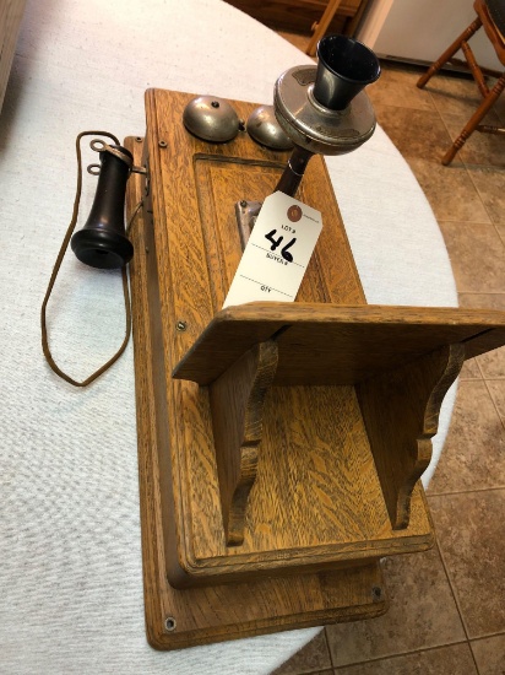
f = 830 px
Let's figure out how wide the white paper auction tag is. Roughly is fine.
Approximately 0.05m
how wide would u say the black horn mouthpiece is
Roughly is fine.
Approximately 0.05m
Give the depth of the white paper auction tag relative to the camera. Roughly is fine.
Approximately 0.66m
